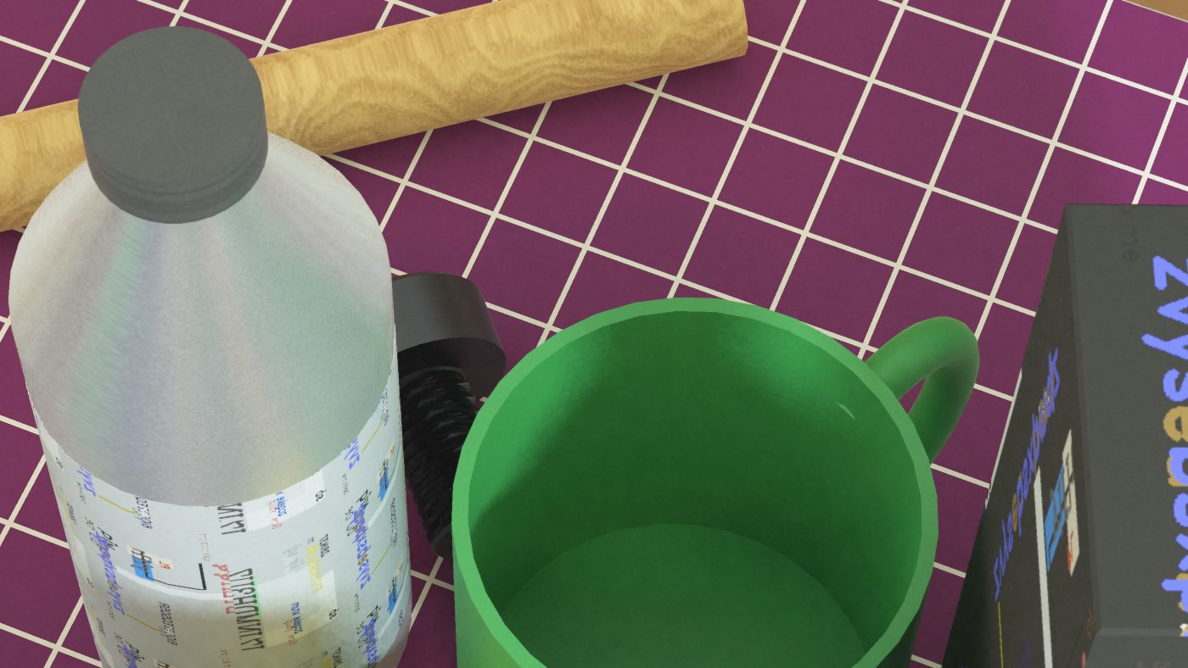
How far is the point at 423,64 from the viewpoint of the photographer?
780 millimetres

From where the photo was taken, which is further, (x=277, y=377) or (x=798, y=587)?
(x=798, y=587)

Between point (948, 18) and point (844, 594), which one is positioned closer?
point (844, 594)

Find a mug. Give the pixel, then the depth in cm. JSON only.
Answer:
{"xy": [704, 493], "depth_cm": 73.6}

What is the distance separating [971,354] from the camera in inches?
27.41

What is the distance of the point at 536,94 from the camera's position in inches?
31.09

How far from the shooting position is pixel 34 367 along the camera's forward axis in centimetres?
61.1

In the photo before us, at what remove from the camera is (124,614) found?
67.9 centimetres

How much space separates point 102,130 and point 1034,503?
166 mm

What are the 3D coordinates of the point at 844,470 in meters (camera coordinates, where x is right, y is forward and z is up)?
(0.050, 0.695, -0.027)

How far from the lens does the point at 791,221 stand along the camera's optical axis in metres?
0.791

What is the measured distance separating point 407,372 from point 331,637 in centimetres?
7.3

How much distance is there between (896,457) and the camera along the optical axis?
0.664 metres

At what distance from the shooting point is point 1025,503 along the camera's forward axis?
0.598 metres

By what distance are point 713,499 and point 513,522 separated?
5.0 cm

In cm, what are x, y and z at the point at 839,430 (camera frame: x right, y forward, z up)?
(4.8, 68.4, -1.9)

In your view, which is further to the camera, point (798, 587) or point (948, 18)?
point (948, 18)

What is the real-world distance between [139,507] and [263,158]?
0.083 metres
